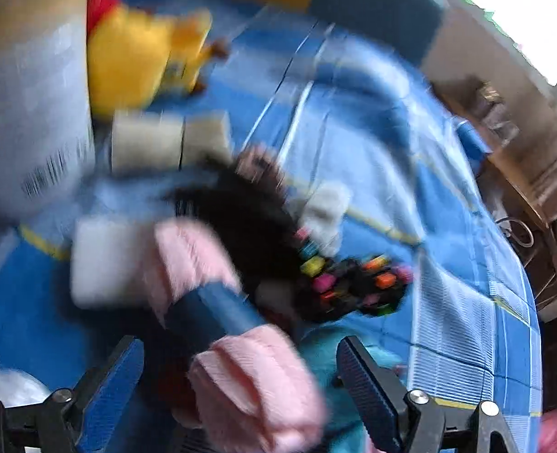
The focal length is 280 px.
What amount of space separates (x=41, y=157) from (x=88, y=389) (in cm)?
15.4

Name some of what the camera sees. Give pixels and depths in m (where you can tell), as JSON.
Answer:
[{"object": "pink fuzzy roll", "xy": [231, 352]}, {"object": "turquoise plush toy", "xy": [341, 439], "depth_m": 0.113}]

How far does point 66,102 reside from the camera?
12.8cm

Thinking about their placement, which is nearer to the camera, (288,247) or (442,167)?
(288,247)

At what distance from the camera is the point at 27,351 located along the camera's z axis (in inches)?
4.19

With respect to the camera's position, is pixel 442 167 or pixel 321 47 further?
pixel 321 47

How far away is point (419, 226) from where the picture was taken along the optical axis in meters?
0.296

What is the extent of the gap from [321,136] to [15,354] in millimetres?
362

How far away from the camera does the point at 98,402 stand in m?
0.057

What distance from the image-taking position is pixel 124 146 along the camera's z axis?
19.0cm

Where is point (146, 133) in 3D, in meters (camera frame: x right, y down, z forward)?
(-0.102, -0.078, 0.199)

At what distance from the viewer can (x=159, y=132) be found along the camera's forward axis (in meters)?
0.207

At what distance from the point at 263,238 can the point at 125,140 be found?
0.135m

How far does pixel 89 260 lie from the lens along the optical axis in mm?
138

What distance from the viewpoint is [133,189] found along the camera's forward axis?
0.200 meters

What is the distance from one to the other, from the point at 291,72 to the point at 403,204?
273 mm

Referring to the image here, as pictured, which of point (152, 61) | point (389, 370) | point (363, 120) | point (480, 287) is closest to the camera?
point (389, 370)

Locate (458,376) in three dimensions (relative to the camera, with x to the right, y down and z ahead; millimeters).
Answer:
(195, 145, 217)
